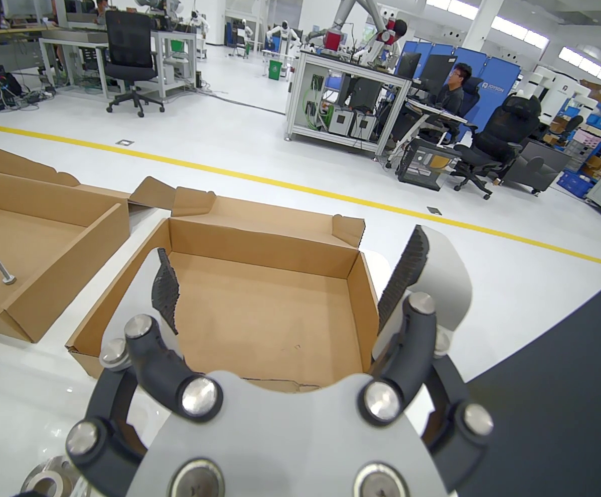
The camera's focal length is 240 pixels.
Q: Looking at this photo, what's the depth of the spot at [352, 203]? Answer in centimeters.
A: Roughly 204.3 centimeters.
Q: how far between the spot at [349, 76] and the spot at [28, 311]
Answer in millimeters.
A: Roughly 3307 millimeters.
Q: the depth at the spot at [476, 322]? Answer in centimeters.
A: Roughly 144.0 centimeters.
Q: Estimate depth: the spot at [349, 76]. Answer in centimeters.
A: Roughly 266.1 centimeters.
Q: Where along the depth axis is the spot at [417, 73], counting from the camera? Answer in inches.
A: Roughly 113.5 inches.
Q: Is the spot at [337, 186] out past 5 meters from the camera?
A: No.
